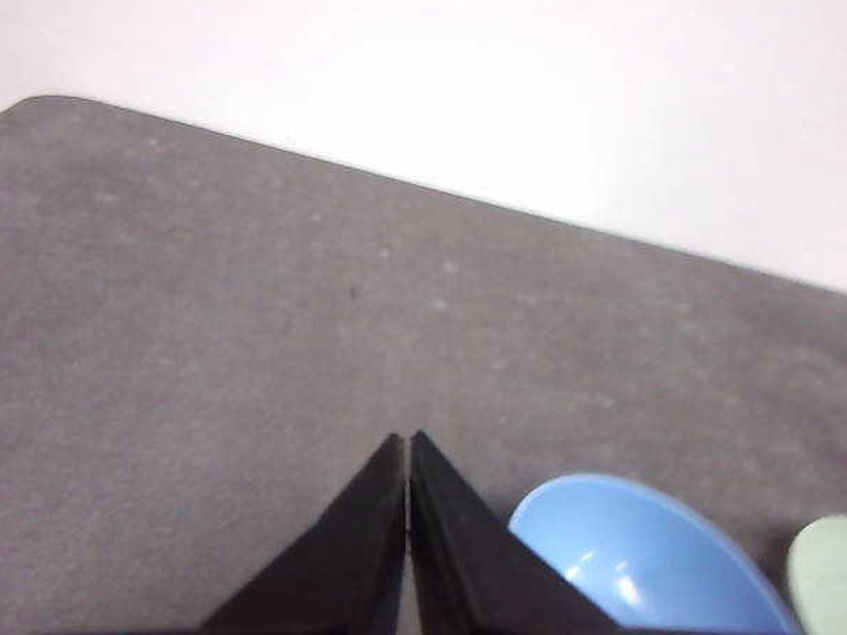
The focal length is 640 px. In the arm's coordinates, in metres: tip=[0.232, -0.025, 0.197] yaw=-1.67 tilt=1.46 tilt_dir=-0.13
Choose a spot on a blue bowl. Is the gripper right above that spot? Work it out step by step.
Blue bowl: at (644, 558)
Spot straight below the gripper: below the picture
Gap right in the picture ≈ 0.168 m
Gap up in the picture ≈ 0.138 m
Picture right, in the arm's axes = (cos(yaw), sin(yaw)) = (cos(-1.67), sin(-1.67)) = (-0.099, -0.995)
Picture up, in the arm's axes = (-sin(yaw), cos(yaw)) = (0.995, -0.099)
Move = gap right × picture right + gap up × picture up = 0.168 × (-0.099, -0.995) + 0.138 × (0.995, -0.099) = (0.121, -0.181) m
New position = tip + move = (0.232, -0.025) + (0.121, -0.181) = (0.353, -0.206) m
Distance to move = √(0.121² + (-0.181)²) = 0.218 m
Lined up (within 0.02 m)? 0.218 ≥ 0.02, so no
